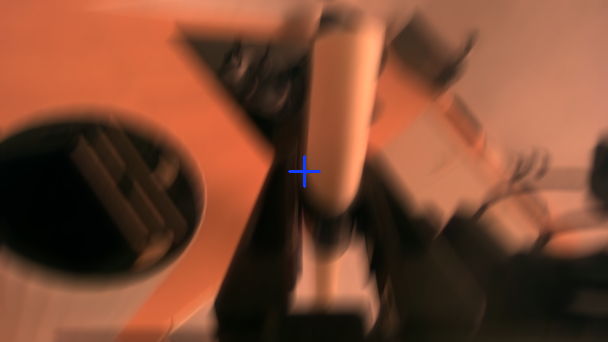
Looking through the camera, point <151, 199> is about 24 cm away.
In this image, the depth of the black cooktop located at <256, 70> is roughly 80 cm.
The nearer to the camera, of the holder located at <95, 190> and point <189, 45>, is the holder located at <95, 190>.
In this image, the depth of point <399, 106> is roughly 130 cm.
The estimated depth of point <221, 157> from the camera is 58 cm.
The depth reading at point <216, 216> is 50 cm.
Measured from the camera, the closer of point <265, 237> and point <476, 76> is point <265, 237>.
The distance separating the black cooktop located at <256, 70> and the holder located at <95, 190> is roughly 65 cm.
